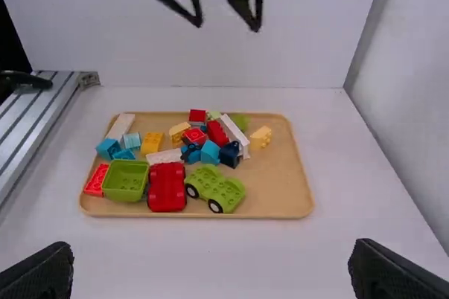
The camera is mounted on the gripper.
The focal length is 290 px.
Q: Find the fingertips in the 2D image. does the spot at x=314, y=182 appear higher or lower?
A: In the 2D image, the spot at x=314, y=182 appears higher than the fingertips.
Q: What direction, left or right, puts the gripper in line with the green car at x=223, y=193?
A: Easy: right.
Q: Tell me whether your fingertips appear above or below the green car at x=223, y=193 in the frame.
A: In the frame, the fingertips are below the green car at x=223, y=193.
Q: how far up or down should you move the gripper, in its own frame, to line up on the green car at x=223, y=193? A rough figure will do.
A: Move 0.19 m down.
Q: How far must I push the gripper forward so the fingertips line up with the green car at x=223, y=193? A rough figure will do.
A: Roughly 0.32 m ahead of the tips.
